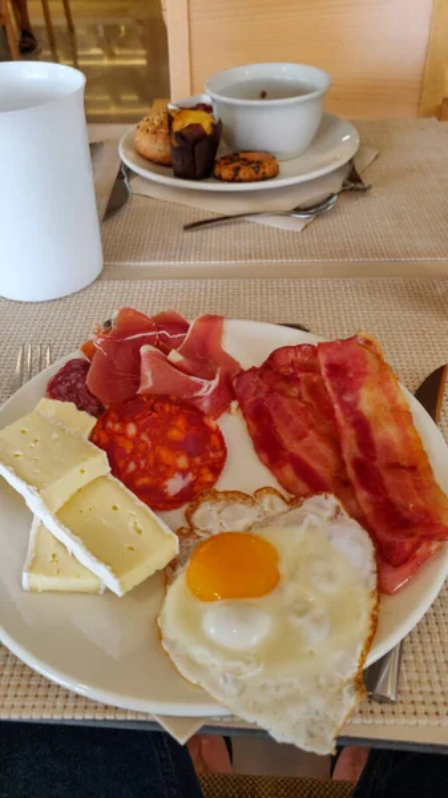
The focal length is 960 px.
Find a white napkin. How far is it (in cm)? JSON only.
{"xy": [255, 198], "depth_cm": 82.6}
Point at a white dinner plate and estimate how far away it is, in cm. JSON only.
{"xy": [289, 174], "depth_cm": 82.1}
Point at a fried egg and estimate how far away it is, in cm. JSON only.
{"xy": [275, 611], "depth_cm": 48.8}
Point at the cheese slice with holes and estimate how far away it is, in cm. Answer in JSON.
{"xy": [113, 533], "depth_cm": 50.7}
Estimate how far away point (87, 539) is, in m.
0.501
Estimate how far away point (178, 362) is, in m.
0.610
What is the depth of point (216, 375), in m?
0.607
